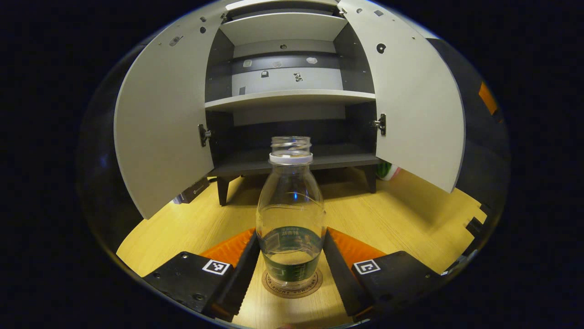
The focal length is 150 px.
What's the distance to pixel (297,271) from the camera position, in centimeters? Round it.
10 cm or so.
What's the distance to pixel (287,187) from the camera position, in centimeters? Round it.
10 cm or so.
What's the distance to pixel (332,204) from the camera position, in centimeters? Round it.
37 cm or so.
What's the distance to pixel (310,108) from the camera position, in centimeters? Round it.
53 cm or so.
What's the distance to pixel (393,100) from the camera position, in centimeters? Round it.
24 cm or so.
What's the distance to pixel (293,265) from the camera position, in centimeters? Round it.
10 cm or so.
